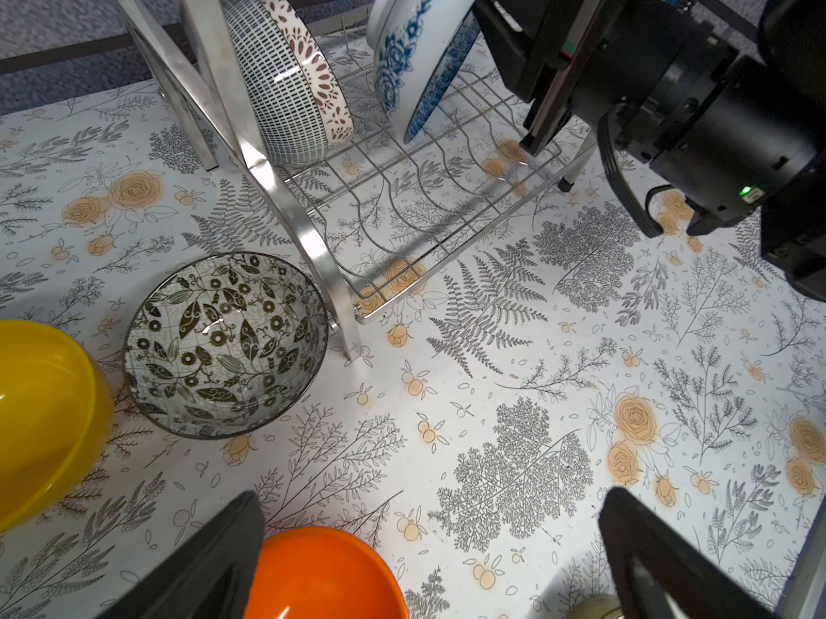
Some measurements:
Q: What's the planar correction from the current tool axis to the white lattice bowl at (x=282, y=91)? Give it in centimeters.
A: The alignment correction needed for the white lattice bowl at (x=282, y=91) in the gripper's own frame is 10 cm to the left and 10 cm up.
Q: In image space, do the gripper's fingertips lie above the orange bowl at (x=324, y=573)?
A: Yes.
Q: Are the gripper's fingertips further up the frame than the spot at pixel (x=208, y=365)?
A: No.
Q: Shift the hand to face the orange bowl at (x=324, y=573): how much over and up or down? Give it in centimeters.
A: 6 cm to the left and 14 cm down should do it.
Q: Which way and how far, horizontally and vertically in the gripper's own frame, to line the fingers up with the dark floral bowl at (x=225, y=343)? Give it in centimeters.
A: Aligning the claw with the dark floral bowl at (x=225, y=343) in the tool frame takes 15 cm to the left and 5 cm down.
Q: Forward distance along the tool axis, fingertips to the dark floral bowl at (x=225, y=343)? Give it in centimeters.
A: Something like 16 cm.
